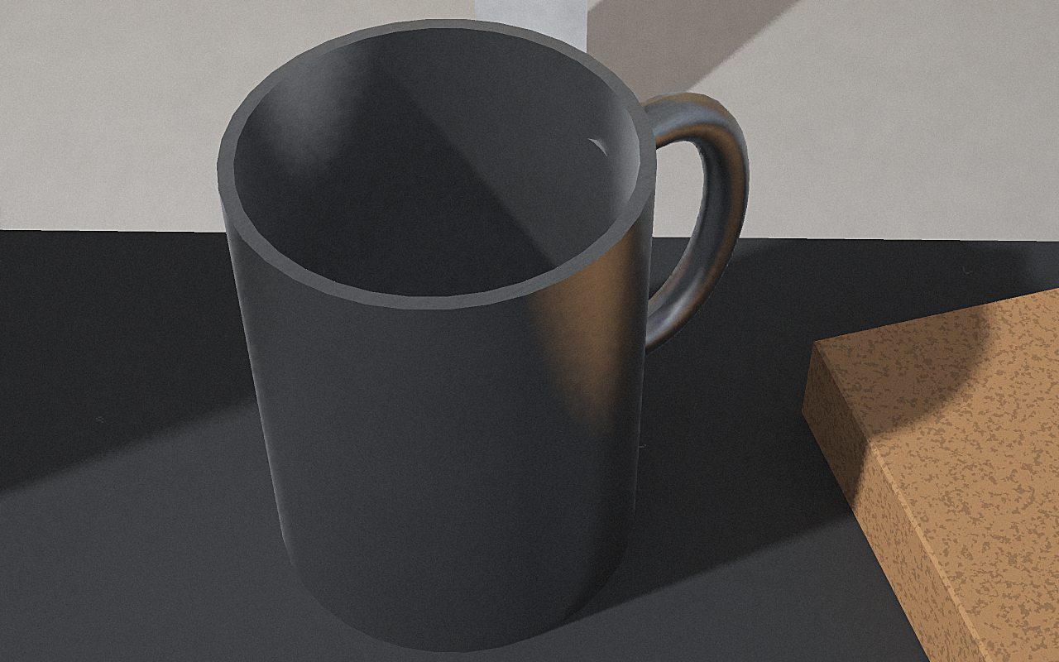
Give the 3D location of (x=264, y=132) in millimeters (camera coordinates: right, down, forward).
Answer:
(-50, -37, 324)

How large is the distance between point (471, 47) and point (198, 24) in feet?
5.624

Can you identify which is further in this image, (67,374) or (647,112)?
(67,374)

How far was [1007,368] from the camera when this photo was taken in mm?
376

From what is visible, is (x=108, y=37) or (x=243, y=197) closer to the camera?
(x=243, y=197)

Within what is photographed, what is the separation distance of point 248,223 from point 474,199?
0.079 metres

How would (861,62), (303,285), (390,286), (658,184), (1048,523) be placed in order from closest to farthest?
(303,285)
(1048,523)
(390,286)
(658,184)
(861,62)

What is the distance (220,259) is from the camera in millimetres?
437

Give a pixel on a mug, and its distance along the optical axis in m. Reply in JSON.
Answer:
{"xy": [474, 400], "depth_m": 0.300}

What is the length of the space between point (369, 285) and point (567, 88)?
72 mm

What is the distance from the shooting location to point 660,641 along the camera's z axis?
359 millimetres

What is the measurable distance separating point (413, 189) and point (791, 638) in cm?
12.3

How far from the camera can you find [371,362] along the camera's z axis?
294 mm

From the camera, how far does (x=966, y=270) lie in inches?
17.06

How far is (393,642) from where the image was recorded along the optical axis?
359 mm

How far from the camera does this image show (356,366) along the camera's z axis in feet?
0.972

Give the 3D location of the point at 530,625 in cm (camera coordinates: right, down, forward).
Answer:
(0.0, 6.1, 35.6)

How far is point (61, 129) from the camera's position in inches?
73.15
